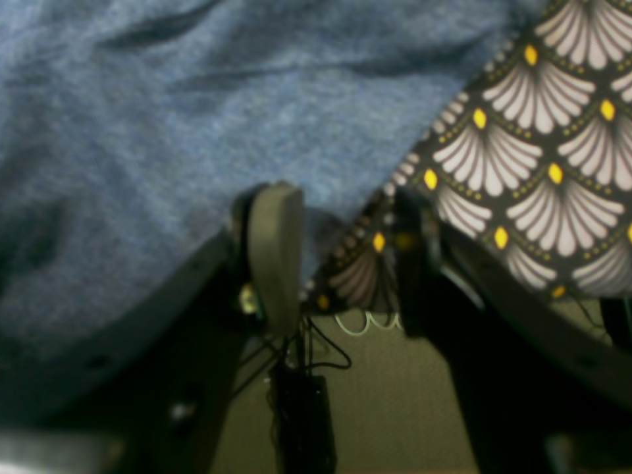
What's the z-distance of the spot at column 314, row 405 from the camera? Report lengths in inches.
32.3 in.
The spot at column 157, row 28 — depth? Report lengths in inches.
5.0 in.
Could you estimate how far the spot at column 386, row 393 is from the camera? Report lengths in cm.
80.9 cm.
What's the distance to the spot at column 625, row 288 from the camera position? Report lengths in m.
0.106 m.
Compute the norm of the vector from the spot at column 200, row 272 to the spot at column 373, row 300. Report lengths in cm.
5.6 cm.
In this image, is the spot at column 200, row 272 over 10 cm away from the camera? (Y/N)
N.
